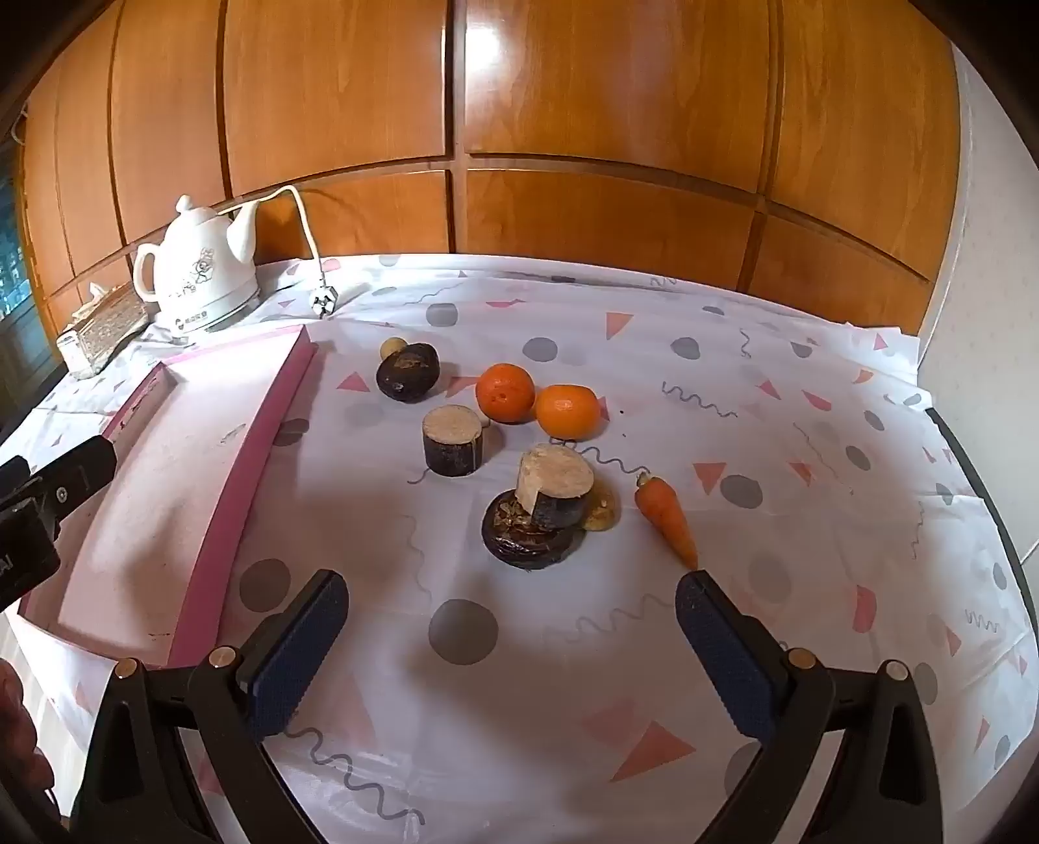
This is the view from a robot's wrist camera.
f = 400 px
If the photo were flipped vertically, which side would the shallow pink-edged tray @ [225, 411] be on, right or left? left
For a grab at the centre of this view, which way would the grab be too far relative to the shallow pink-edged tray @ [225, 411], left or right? right
